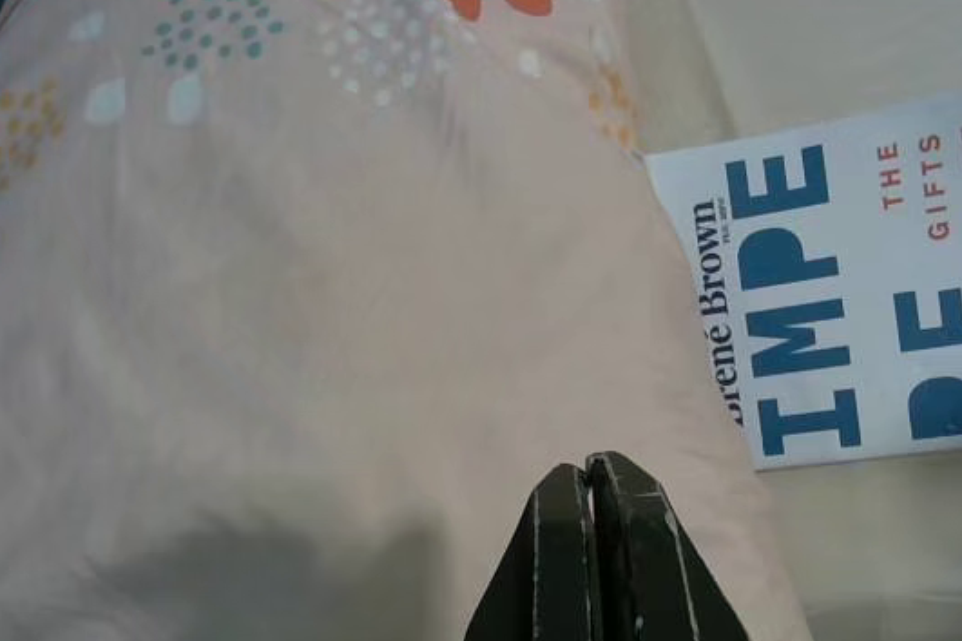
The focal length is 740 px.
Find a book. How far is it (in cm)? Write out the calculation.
Pixel: (913, 281)
Edges: (879, 114), (954, 448)
Apparent size = √((954 - 879)² + (448 - 114)²) = 342 px
True size ≈ 14.6 cm
Depth = focal length × true size / apparent size = 740 × 14.6 / 342 = 31.6 cm
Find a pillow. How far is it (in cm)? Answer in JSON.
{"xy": [312, 428], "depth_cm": 23.4}
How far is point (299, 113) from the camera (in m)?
0.28
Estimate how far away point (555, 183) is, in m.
0.28
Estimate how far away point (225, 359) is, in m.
0.25
